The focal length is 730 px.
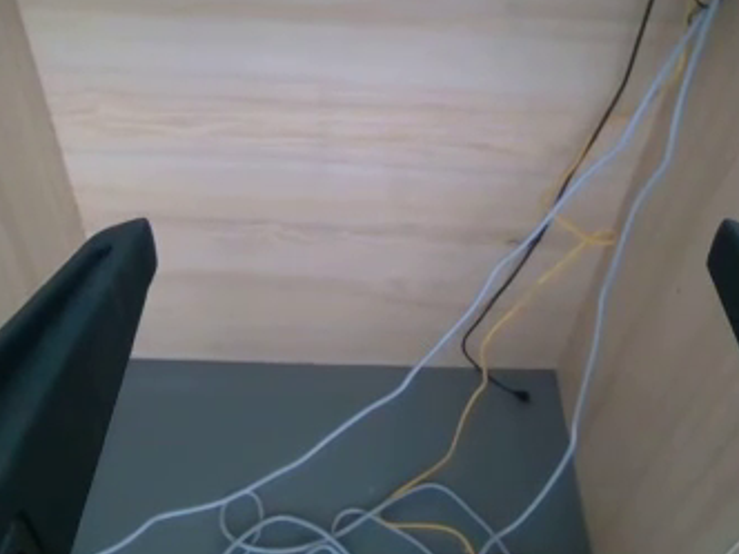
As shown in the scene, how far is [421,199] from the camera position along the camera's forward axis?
1.022 m

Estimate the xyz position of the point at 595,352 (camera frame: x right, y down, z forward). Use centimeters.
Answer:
(34.0, 11.5, 110.3)

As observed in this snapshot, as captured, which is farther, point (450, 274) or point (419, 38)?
point (450, 274)

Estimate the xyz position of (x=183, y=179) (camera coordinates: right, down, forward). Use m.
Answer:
(-0.250, -0.130, 0.998)

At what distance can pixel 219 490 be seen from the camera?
1114mm

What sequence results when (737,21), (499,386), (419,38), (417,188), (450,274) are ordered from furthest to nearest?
(499,386) > (450,274) > (417,188) > (419,38) > (737,21)

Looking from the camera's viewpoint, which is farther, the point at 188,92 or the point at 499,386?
the point at 499,386

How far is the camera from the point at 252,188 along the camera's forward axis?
3.304 feet

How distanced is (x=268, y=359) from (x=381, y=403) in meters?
0.213

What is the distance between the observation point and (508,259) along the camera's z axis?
1102 mm

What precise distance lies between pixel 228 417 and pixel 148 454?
13.2cm

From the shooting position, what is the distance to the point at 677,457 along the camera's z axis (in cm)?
85.7

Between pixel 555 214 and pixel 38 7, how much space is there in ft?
2.288

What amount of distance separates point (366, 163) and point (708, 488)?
22.12 inches

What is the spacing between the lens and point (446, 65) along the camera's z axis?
0.876m

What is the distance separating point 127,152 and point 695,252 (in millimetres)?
713

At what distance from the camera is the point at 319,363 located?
1.260m

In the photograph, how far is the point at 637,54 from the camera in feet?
2.798

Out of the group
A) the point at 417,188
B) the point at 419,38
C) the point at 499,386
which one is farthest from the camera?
the point at 499,386

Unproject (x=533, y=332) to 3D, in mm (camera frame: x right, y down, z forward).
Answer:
(272, 95, 1223)

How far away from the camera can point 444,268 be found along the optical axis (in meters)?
1.115

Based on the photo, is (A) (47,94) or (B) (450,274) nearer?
(A) (47,94)

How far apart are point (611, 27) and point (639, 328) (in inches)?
15.02
